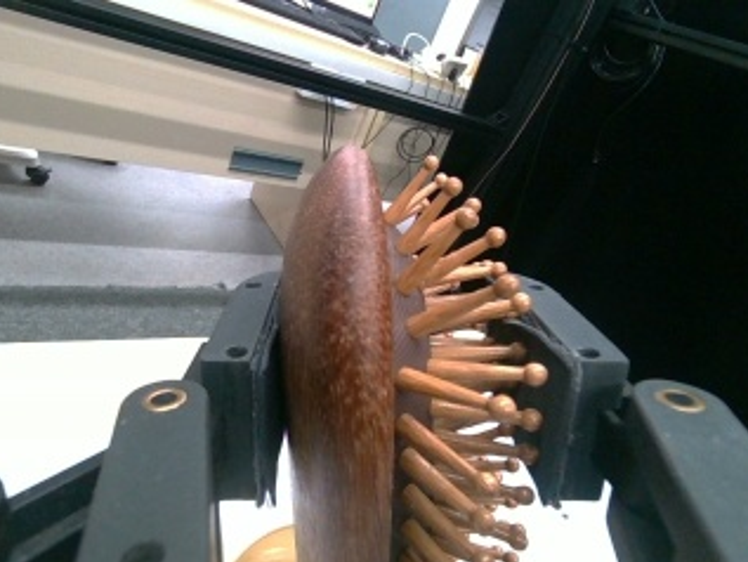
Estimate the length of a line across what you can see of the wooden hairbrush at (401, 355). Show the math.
Actual size ≈ 4.3 cm
Edge pixels: (284, 357), (525, 353)
Size in the image = √((525 - 284)² + (357 - 353)²) = 241 px
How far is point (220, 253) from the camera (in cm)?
165.9
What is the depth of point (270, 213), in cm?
193.2
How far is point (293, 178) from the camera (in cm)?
148.0
